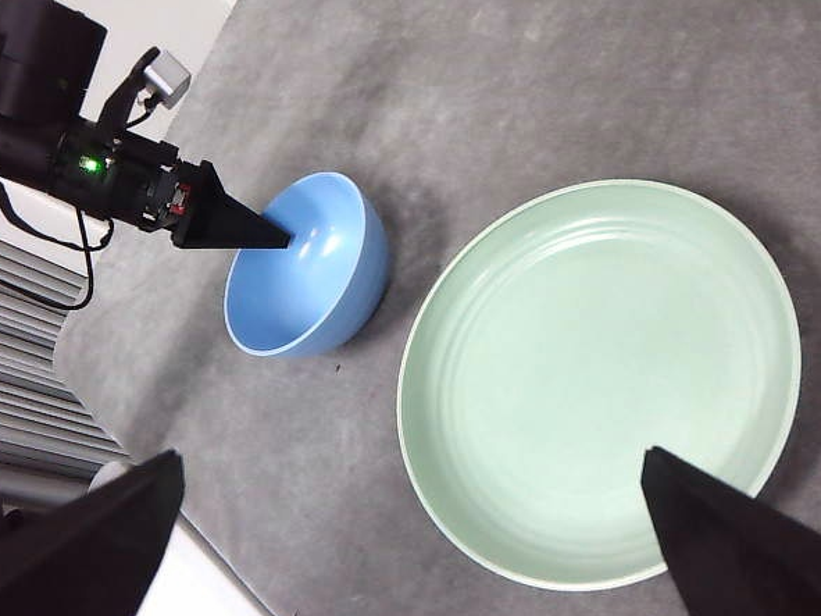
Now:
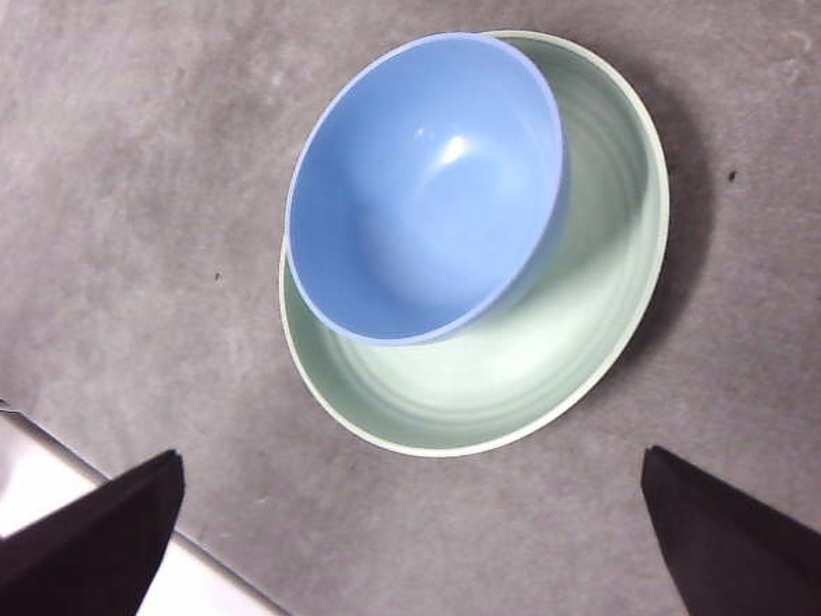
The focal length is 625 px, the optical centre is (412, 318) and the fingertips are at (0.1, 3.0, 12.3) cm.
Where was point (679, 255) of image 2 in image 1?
[810, 421]
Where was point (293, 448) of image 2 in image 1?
[392, 550]
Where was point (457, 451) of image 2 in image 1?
[560, 585]
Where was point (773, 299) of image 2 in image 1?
out of view
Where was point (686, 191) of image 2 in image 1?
[820, 355]
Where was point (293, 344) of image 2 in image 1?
[406, 447]
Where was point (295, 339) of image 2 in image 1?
[408, 443]
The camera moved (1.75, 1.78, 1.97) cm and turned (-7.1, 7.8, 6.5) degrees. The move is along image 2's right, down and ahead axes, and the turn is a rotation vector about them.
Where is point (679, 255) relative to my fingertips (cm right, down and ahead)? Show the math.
In image 1: (810, 421)
Lens distortion: small
Without the rotation = (810, 421) rotated by (7.1, -7.8, -6.5) degrees = (701, 301)
Parallax in y = 301 - 255 = 46 px
Pixels from centre = 301 - 318 = -17 px
Depth = (focal length * move down - pixels from centre * move ahead) / parallax = (625 * 1.78 - (-17) * 1.97) / 46 = (1112.5 - (-33.49)) / 46 = 1145.99 / 46 = 24.9 cm
Right of the camera = (x - centre x) * depth / focal length = (679 - 412) * 24.9 / 625 = 10.6 cm
Down from the camera = (y - centre y) * depth / focal length = (255 - 318) * 24.9 / 625 = -2.5 cm
Offset = (right, down, depth) - fingertips = (10.6, -2.5, 24.9) - (0.1, 3.0, 12.3) = (10.5, -5.5, 12.6) cm
Would closing now pinch that exact spot? no
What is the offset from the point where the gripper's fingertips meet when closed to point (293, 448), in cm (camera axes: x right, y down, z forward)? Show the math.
In image 1: (392, 550)
Lens distortion: small
Without the rotation = (392, 550) rotated by (7.1, -7.8, -6.5) degrees = (330, 473)
Parallax in x = 330 - 293 = 37 px
Pixels from centre = 330 - 412 = -82 px
Depth = (focal length * move right - pixels from centre * move ahead) / parallax = (625 * 1.75 - (-82) * 1.97) / 37 = (1093.75 - (-161.54)) / 37 = 1255.29 / 37 = 33.9 cm
Right of the camera = (x - centre x) * depth / focal length = (293 - 412) * 33.9 / 625 = -6.5 cm
Down from the camera = (y - centre y) * depth / focal length = (448 - 318) * 33.9 / 625 = 7.1 cm
Offset = (right, down, depth) - fingertips = (-6.5, 7.1, 33.9) - (0.1, 3.0, 12.3) = (-6.6, 4.1, 21.6) cm
Would closing now pinch that exact spot? no
